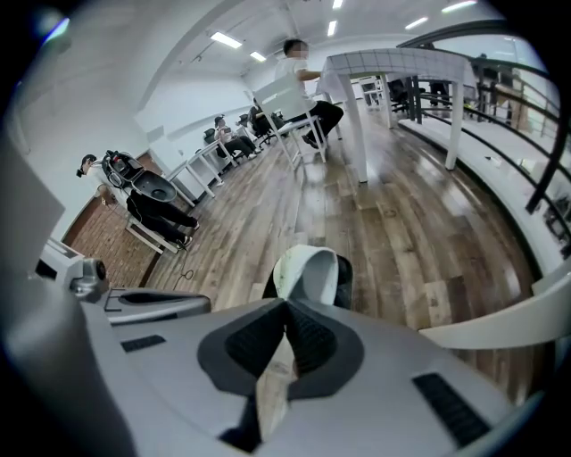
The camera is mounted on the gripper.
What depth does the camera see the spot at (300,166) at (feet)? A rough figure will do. 5 ft
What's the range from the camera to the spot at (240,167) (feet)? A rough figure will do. 9 ft
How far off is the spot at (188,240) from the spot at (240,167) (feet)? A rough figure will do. 6 ft
